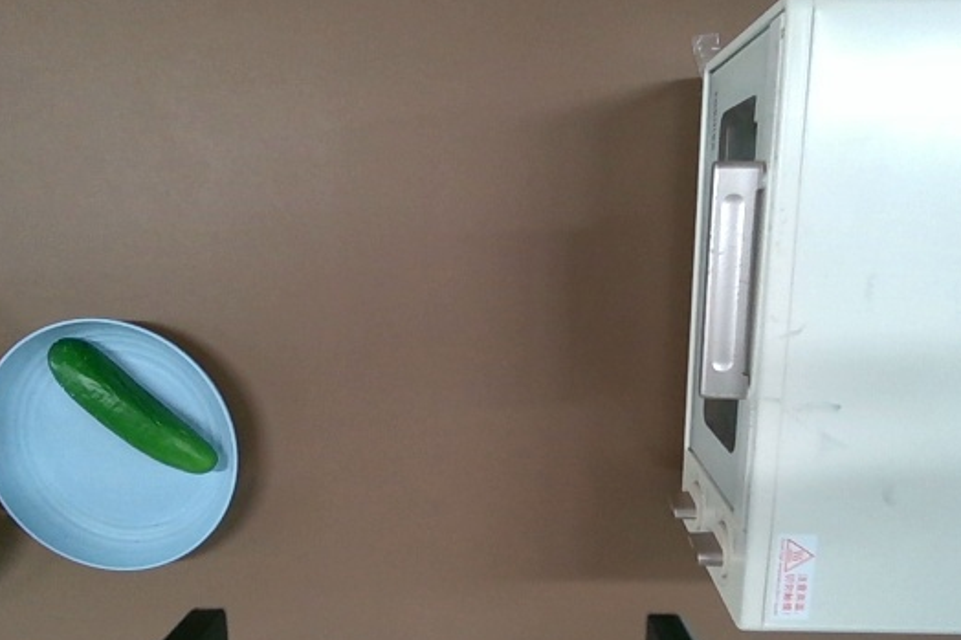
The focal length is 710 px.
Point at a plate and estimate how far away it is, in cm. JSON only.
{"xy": [96, 499], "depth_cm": 62.8}
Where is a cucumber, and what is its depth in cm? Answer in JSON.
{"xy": [105, 389], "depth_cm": 57.3}
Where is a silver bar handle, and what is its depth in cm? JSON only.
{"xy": [736, 186], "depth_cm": 38.4}
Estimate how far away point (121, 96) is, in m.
0.56
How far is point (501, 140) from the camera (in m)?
0.56
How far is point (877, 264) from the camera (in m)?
0.37
